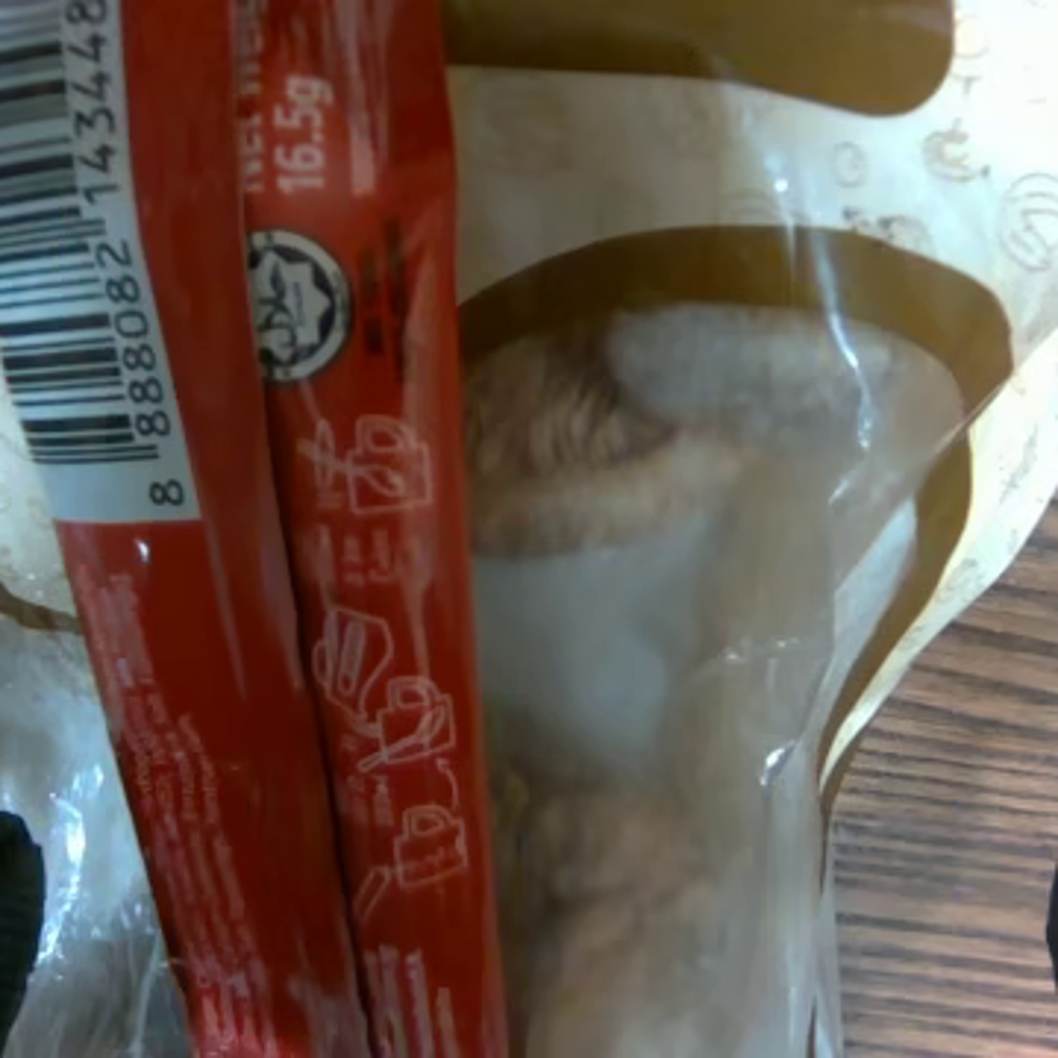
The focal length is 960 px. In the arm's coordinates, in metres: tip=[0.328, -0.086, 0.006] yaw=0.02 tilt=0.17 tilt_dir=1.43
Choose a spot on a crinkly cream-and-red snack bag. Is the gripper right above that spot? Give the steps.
Crinkly cream-and-red snack bag: pixel (342, 107)
Spot straight below the gripper: (521, 869)
Offset right in the image ≈ -0.011 m
Offset up in the image ≈ 0.066 m
Image right, in the arm's axes = (cos(yaw), sin(yaw)) = (cos(0.02), sin(0.02)) = (1.000, 0.020)
Image up, in the arm's axes = (-sin(yaw), cos(yaw)) = (-0.020, 1.000)
Move = offset right · image right + offset up · image up = -0.011 · (1.000, 0.020) + 0.066 · (-0.020, 1.000) = (-0.012, 0.066) m
Target = tip + move = (0.328, -0.086) + (-0.012, 0.066) = (0.316, -0.020) m
Distance to move = √((-0.012)² + 0.066²) = 0.067 m
Lined up (within 0.02 m)? 0.067 ≥ 0.02, so no
